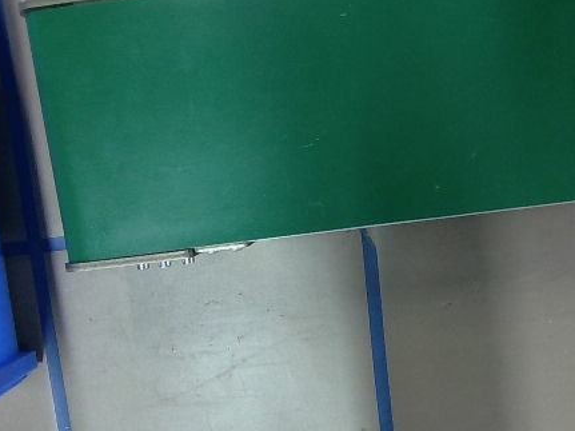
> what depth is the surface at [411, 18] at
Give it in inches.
About 14.4 in
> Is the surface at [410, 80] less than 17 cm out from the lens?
No
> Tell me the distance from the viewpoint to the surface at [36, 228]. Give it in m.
About 0.461 m
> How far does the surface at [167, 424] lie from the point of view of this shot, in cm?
About 46.4 cm
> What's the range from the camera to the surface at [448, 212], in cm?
About 36.6 cm
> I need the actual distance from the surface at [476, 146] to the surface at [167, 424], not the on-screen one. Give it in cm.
About 30.1 cm
